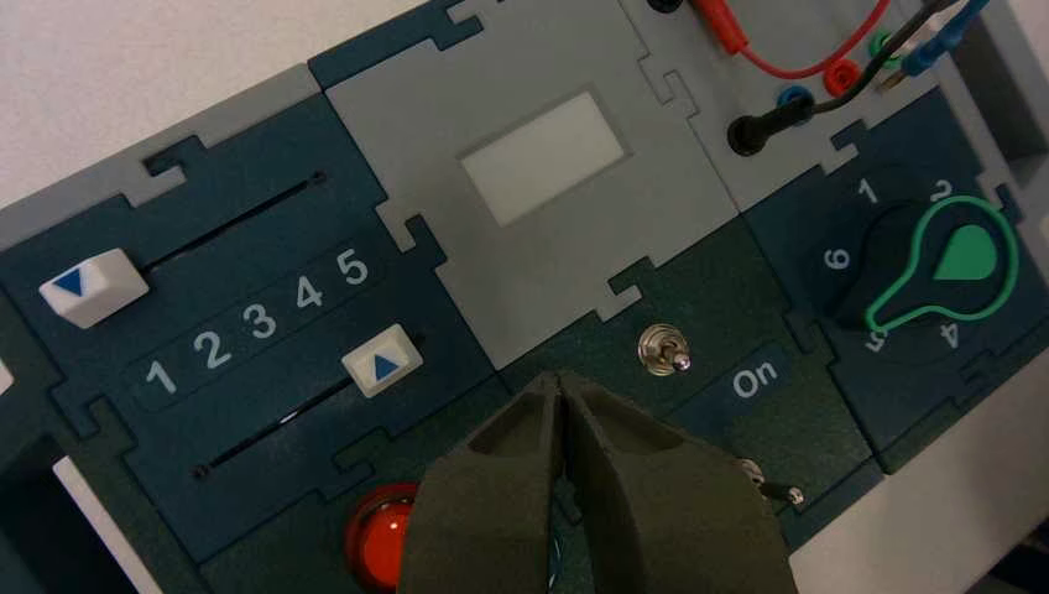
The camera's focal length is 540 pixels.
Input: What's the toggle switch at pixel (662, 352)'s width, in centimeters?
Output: Around 1.7 centimeters, I'd say.
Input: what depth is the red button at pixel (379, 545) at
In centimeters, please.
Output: 14.7 centimeters, roughly.
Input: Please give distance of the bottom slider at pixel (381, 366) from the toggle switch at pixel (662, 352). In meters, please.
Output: That's roughly 0.088 meters.
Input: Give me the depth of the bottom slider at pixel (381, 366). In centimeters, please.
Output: Depth: 14.3 centimeters.
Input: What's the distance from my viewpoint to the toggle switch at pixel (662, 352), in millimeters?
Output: 172 millimeters.
